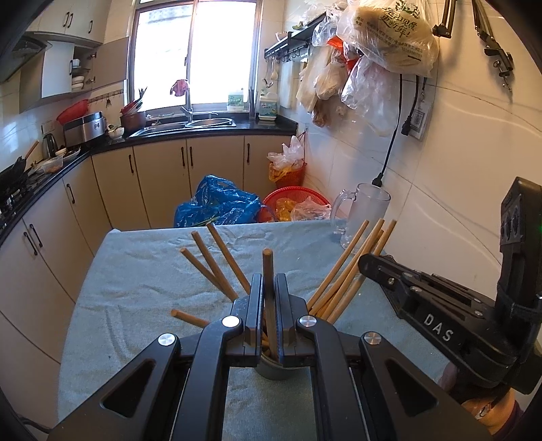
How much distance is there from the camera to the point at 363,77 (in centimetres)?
44.7

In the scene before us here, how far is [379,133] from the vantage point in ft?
1.68

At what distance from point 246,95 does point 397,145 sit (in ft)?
4.90

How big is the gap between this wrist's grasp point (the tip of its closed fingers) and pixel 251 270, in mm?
272

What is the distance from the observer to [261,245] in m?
0.46

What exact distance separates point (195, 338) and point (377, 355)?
0.221 feet

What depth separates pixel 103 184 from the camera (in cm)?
111.4

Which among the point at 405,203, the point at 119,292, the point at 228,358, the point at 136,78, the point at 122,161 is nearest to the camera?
the point at 228,358

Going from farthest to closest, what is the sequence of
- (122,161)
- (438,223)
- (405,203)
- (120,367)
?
(122,161), (405,203), (438,223), (120,367)

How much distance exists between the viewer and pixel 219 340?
0.07 metres

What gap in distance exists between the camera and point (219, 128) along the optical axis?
3.890 ft

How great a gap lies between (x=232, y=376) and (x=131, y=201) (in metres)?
1.45

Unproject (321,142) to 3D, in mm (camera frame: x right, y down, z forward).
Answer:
(266, -425, 982)

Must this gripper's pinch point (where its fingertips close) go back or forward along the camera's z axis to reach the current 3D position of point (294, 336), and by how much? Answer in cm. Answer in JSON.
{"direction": "back", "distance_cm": 5.7}

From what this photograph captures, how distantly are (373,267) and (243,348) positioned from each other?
5.03 inches

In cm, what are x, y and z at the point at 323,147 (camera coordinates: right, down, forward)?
(27.0, -39.6, 97.0)

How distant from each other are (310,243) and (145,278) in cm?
36.8

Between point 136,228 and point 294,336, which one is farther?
point 136,228

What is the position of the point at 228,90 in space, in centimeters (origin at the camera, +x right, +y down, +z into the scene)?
(-36.1, -118.7, 151.7)

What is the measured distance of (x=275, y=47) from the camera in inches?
41.54

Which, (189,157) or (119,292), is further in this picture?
(189,157)

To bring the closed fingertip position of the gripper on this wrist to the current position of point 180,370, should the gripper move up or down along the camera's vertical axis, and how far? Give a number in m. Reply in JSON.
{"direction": "down", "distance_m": 0.017}

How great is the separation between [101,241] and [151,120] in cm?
105.8

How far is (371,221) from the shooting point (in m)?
0.41

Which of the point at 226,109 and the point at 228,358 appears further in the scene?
the point at 226,109

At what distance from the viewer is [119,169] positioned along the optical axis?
109.5 cm

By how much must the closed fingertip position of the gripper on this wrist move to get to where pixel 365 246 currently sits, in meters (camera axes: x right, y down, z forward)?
(0.091, -0.016, 0.052)
